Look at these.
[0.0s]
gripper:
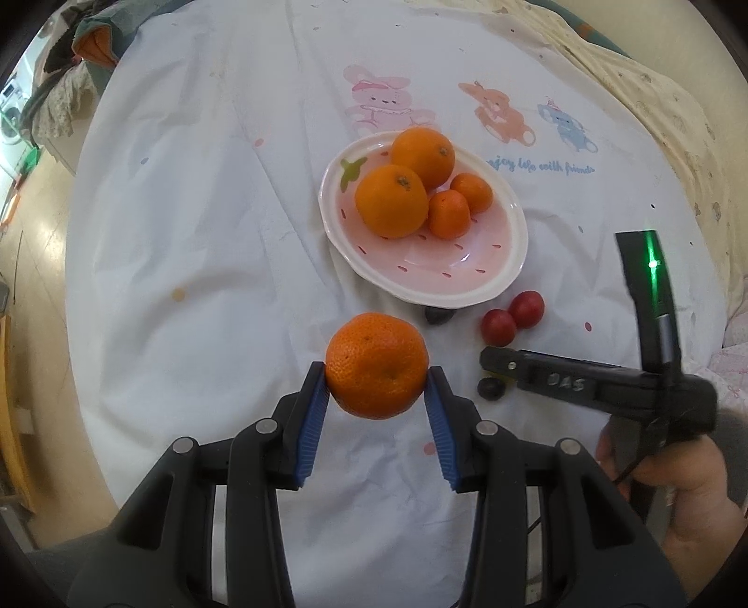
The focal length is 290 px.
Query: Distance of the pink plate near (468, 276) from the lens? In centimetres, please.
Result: 24.4
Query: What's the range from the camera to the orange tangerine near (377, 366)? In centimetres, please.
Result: 10.2
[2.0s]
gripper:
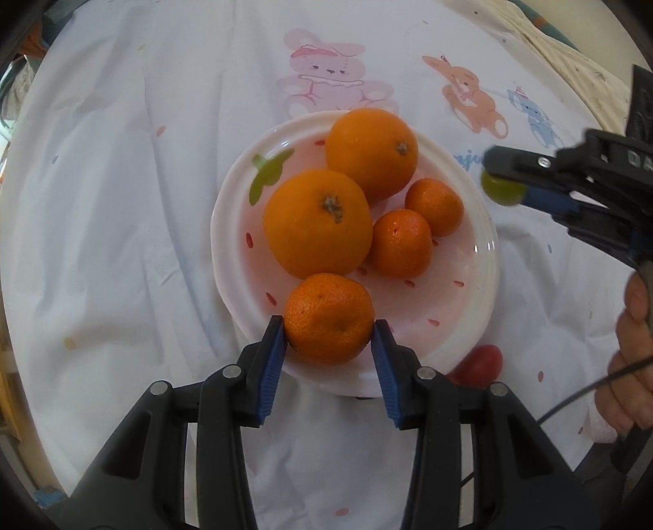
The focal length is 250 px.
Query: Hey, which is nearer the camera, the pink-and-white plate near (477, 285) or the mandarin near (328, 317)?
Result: mandarin
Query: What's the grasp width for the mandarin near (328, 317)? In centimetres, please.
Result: 4.0
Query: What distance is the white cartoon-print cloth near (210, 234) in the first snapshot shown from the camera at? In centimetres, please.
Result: 19.7
